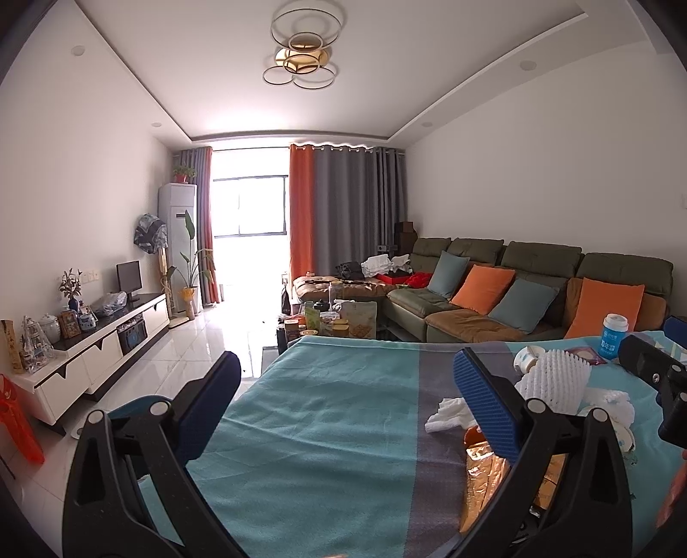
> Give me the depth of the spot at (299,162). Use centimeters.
~341.7 cm
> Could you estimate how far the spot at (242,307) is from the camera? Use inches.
~129.2 in
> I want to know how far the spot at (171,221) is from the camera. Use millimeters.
~2624 mm
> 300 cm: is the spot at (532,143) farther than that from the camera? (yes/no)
no
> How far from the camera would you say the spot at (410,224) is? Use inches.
~139.2 in
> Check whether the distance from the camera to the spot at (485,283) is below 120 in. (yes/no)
yes
